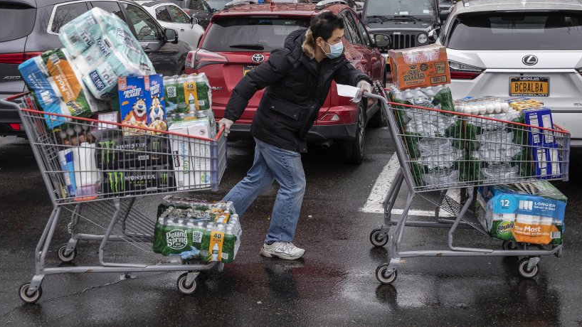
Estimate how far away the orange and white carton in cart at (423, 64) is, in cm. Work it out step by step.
Endpoints: (391, 71), (448, 62)
True span ≈ 37.5 cm
Apparent span = √((448 - 391)² + (71 - 62)²) = 58 px
Focal length ≈ 760 px
Distance from the camera = focal length × true span / apparent span = 760 × 37.5 / 58 = 491.4 cm
